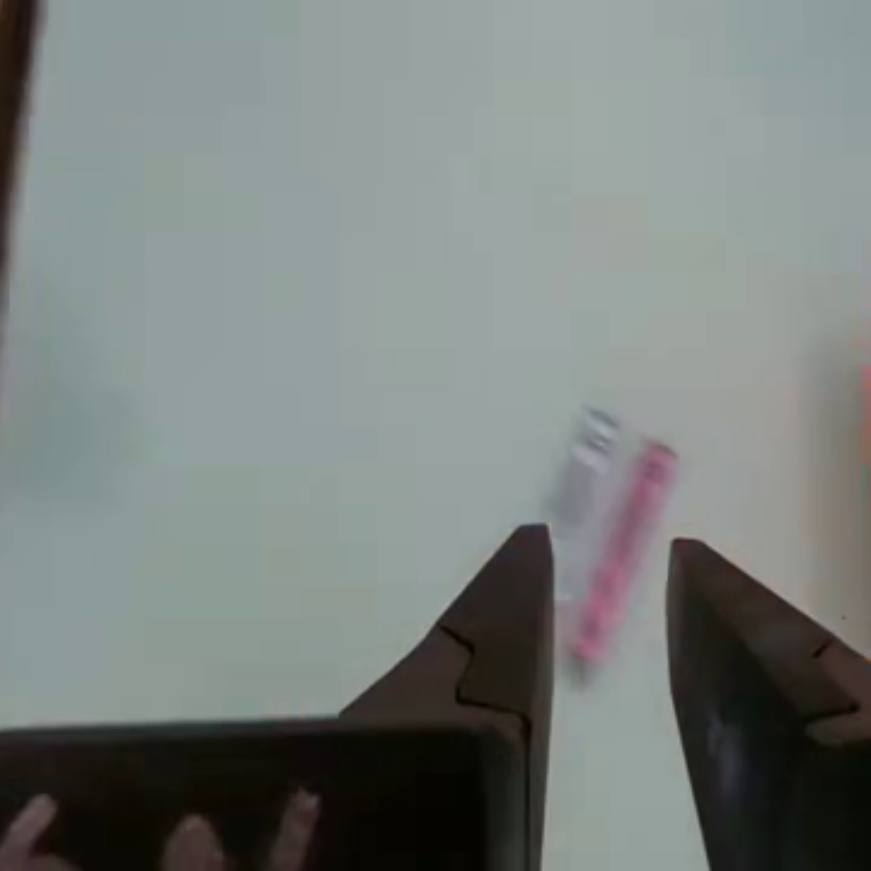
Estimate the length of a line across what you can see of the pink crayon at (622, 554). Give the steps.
Real span ≈ 8.3 cm
Opposite edges: (581, 661), (665, 445)
Apparent span = sqrt((665 - 581)^2 + (661 - 445)^2) = 232 px
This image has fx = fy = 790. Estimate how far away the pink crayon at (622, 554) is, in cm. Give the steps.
Depth = focal length * real span / apparent span = 790 * 8.3 / 232 = 28.3 cm
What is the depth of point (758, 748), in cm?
7.5
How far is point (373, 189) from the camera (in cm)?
30.5
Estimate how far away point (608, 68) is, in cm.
32.1
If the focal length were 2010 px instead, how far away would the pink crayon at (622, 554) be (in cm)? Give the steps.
Depth = focal length * real span / apparent span = 2010 * 8.3 / 232 = 71.9 cm
